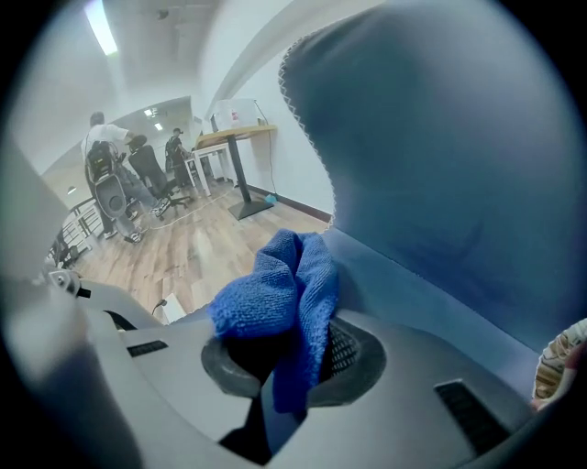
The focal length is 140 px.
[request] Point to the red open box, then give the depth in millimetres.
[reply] not in frame
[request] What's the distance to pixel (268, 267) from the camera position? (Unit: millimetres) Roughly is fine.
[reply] approx. 92 mm
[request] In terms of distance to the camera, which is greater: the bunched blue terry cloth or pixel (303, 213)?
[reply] pixel (303, 213)
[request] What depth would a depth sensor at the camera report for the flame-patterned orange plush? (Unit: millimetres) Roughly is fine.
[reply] not visible
